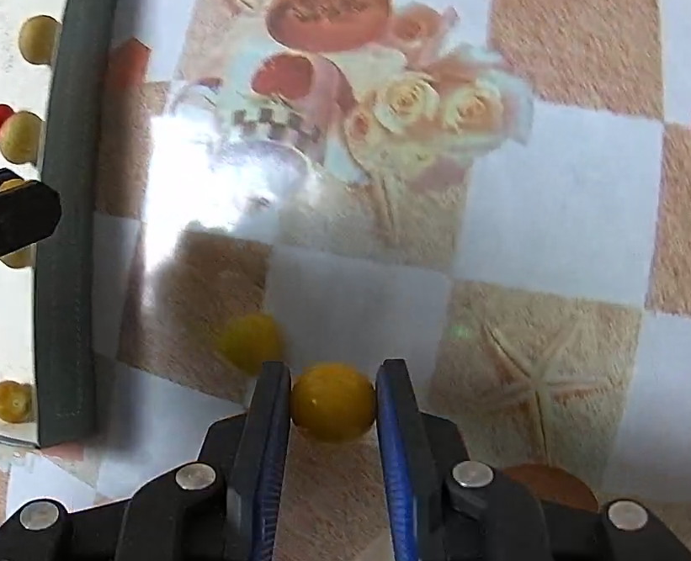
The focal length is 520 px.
Prompt: How far is pixel 481,219 away from the loose yellow tomato @ 250,342?
Response: Roughly 3.4 inches.

Prompt: Is the loose yellow tomato @ 250,342 at less than 10 inches from the camera? (yes/no)
Response: Yes.

Prompt: Depth check: which is nearer the camera, pixel 352,375 or pixel 342,510?
Response: Pixel 352,375.

Prompt: Please report the distance between the lens and pixel 439,445.
Response: Roughly 3.5 inches.

Prompt: Answer this for the image: pixel 481,219 closer to the camera than pixel 332,399? (yes/no)
Response: No.

Prompt: Quick one: depth of pixel 277,38?
Response: Roughly 7.5 inches.

